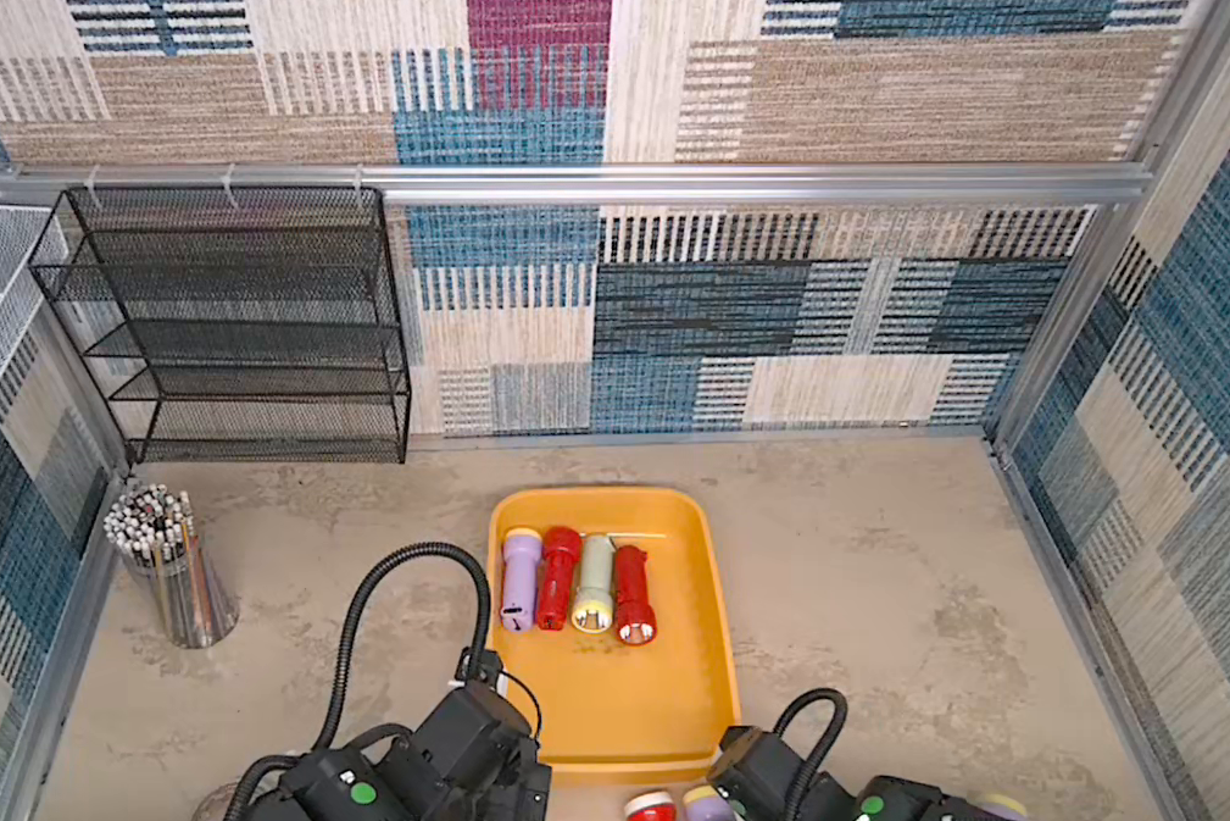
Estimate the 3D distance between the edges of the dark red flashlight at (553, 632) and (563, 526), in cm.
13.0
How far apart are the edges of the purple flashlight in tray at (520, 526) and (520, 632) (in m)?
0.13
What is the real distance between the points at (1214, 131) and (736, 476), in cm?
58.3
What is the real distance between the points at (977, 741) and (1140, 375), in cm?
43.3
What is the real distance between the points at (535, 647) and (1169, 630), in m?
0.66
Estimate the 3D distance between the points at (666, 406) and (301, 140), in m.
0.56
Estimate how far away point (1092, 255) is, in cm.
102.7
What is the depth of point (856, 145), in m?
0.96
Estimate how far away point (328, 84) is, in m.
0.89
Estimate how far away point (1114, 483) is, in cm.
104.3
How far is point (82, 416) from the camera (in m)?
1.18
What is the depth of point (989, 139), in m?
0.95
